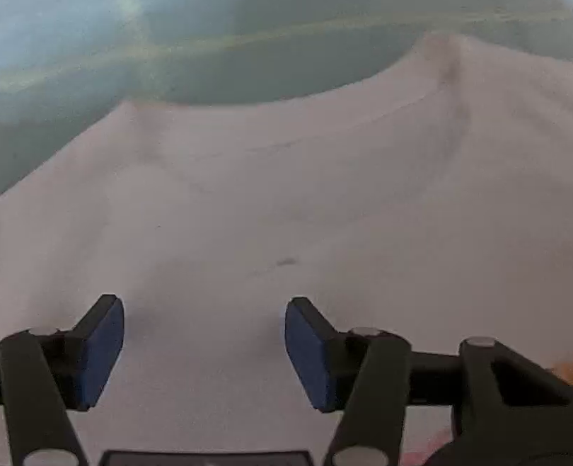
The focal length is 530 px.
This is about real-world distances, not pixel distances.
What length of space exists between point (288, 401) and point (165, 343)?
4.5 centimetres

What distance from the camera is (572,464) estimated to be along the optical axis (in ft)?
0.22

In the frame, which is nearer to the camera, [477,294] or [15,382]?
[15,382]

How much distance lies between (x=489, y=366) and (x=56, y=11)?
25.2 cm

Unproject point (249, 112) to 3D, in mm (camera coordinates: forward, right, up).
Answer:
(221, -15, 51)

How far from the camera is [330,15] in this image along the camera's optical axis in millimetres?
274

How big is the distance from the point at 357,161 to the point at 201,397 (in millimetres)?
115

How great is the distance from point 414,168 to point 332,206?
45 millimetres

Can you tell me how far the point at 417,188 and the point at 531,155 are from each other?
7.4 cm

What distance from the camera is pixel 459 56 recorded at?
0.27 m

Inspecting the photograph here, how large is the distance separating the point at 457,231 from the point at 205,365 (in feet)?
0.38

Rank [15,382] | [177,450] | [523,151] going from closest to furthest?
1. [15,382]
2. [177,450]
3. [523,151]

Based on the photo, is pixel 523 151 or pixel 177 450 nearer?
pixel 177 450

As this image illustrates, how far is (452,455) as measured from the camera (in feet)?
0.24

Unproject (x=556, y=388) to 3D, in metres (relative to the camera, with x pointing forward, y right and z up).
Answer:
(0.088, 0.052, -0.030)

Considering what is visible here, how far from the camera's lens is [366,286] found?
196mm

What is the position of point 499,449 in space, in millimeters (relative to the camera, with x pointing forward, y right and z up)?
(73, 34, -34)

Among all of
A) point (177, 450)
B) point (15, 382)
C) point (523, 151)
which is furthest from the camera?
point (523, 151)

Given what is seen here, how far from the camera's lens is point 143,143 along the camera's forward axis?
0.20 metres

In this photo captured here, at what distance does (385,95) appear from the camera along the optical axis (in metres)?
0.24

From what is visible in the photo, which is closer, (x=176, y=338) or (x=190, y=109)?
(x=176, y=338)

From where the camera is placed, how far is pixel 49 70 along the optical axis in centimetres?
21.8

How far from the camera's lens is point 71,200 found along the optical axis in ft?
0.61
